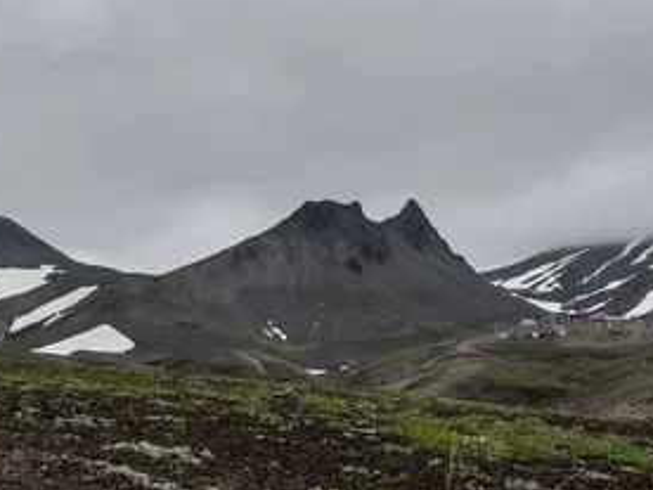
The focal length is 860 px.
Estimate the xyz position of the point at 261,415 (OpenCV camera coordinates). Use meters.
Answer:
(-2.99, 7.82, 40.16)

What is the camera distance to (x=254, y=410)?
140 ft

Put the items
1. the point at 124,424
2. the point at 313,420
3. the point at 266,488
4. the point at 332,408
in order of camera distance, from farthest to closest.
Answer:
1. the point at 332,408
2. the point at 313,420
3. the point at 124,424
4. the point at 266,488

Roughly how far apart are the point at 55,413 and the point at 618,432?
33931 mm

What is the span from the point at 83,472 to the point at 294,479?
5439 mm

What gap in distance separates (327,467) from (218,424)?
10091 mm

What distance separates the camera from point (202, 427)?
109 ft

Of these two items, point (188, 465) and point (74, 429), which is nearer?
point (188, 465)

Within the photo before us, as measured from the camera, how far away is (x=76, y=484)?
1923 cm

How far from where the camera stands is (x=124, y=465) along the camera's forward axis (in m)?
22.5

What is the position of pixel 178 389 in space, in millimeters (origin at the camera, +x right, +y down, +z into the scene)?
(-10124, 9859, 59703)

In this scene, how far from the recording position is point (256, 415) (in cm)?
3994

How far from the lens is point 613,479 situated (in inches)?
1097

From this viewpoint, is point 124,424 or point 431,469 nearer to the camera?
point 431,469

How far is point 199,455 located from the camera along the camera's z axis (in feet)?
84.8

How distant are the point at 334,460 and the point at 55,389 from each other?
23.0 meters

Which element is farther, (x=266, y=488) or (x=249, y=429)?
(x=249, y=429)

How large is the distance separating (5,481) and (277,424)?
18197 millimetres

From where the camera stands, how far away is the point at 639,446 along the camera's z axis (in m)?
40.4

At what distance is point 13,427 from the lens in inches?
1100

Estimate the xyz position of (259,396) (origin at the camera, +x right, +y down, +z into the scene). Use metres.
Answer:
(-4.40, 9.86, 56.90)

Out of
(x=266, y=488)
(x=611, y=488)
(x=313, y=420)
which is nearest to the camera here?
(x=266, y=488)

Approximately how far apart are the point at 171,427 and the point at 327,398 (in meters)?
27.1
